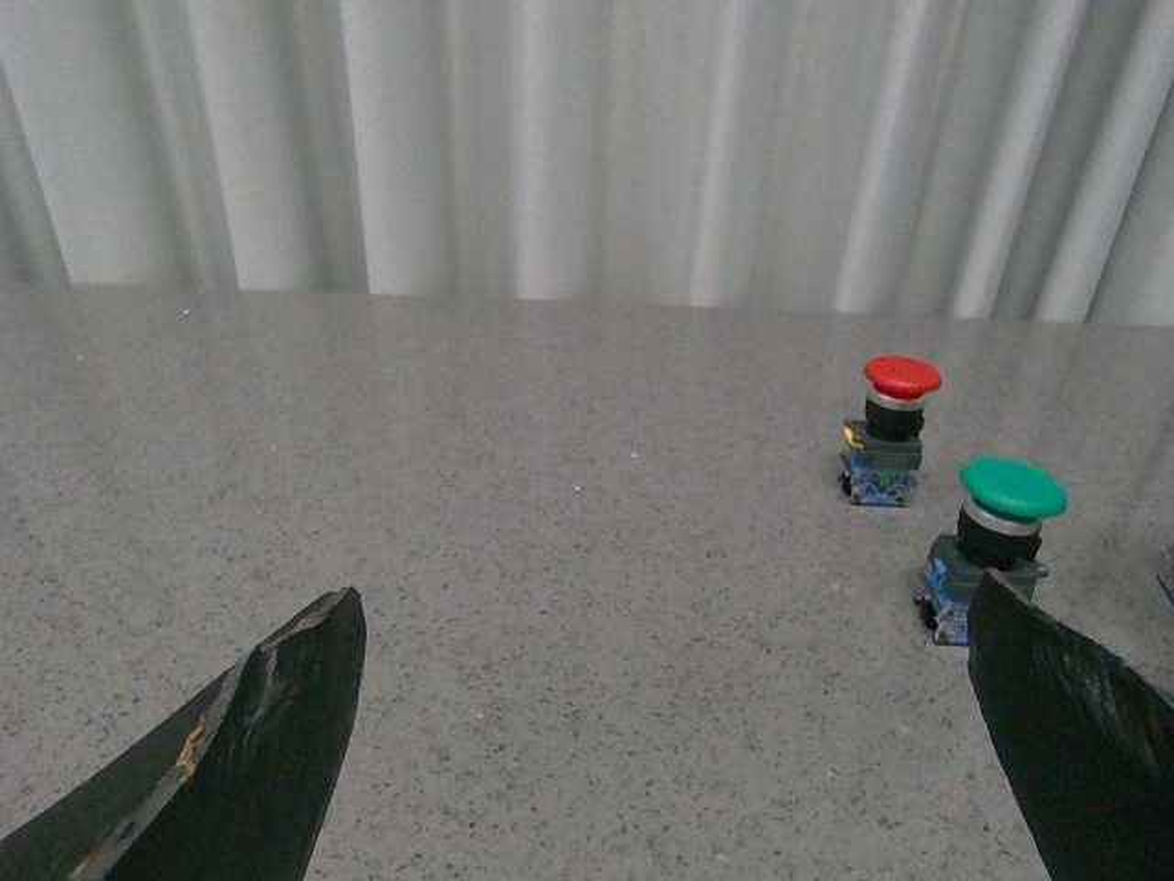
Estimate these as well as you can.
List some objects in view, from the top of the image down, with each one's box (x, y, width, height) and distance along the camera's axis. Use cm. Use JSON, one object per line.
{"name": "red push button", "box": [864, 354, 79, 46], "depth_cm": 36.5}
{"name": "green push button", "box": [961, 457, 107, 64], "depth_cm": 27.7}

